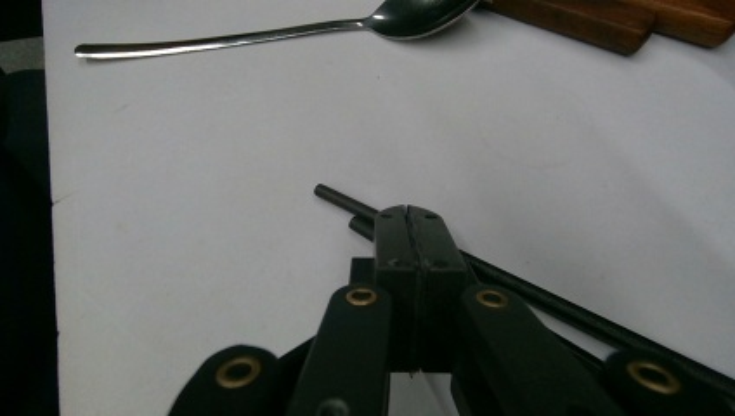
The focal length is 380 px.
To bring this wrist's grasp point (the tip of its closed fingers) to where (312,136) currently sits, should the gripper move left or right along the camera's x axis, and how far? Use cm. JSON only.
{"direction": "left", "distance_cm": 2.8}

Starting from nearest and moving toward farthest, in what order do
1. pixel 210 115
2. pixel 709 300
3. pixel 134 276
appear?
pixel 709 300 → pixel 134 276 → pixel 210 115

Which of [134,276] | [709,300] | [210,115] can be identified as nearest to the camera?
[709,300]

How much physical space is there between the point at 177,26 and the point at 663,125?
203mm

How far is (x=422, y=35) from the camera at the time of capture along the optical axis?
14.8 centimetres

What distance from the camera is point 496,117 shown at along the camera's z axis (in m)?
0.132

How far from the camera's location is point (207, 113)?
0.148 m

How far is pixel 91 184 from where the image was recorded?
0.139 meters

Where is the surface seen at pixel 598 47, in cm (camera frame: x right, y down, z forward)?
(8.8, -6.1, 14.1)

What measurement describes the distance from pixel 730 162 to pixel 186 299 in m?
0.170

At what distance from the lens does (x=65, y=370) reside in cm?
10.8

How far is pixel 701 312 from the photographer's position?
95 mm

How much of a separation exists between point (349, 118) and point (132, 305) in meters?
0.094

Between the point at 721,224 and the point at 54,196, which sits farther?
the point at 54,196

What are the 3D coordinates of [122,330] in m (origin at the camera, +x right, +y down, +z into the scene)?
(-0.073, 0.036, 0.111)

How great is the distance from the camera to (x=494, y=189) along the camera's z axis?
4.66 inches

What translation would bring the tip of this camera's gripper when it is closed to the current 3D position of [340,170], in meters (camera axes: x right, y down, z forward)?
(-0.018, -0.019, 0.016)

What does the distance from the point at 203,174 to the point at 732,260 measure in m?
0.162

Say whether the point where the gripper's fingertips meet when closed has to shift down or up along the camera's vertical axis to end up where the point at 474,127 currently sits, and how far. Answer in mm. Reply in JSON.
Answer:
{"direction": "up", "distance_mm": 35}

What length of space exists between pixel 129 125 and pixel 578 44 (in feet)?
0.588

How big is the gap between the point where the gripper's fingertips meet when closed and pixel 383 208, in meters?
0.008

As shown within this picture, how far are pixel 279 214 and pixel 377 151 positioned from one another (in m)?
0.039

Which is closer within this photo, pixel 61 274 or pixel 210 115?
pixel 61 274

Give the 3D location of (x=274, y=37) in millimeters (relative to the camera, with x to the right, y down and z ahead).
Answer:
(-41, -75, 165)

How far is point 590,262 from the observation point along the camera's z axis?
0.343 ft

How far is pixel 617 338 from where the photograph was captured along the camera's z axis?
88mm

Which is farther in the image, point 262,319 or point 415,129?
point 415,129
